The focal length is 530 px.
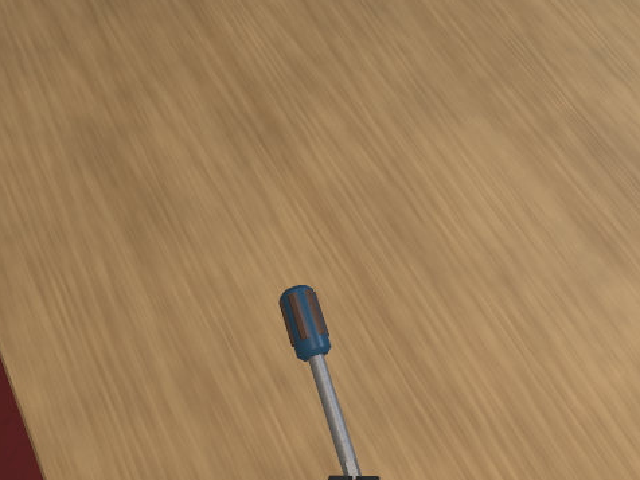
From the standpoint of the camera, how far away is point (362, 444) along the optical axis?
306mm

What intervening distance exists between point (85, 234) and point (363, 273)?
0.591 ft

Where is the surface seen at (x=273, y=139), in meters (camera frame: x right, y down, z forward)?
(-0.033, -0.073, 0.386)

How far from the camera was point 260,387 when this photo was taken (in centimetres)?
31.5

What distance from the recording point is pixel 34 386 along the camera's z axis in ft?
1.003

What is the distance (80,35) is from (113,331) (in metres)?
0.233

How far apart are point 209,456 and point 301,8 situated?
348 mm

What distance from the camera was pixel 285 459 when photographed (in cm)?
30.0

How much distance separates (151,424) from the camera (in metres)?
0.302

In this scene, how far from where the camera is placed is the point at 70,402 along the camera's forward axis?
0.304m

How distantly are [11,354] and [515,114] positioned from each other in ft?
1.270

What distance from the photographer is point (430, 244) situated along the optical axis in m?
0.363

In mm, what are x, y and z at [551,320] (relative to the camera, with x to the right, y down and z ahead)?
(157, 55, 347)

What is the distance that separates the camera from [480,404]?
32.1 cm

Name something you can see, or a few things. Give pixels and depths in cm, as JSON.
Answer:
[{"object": "screwdriver", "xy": [312, 350], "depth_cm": 30.5}]
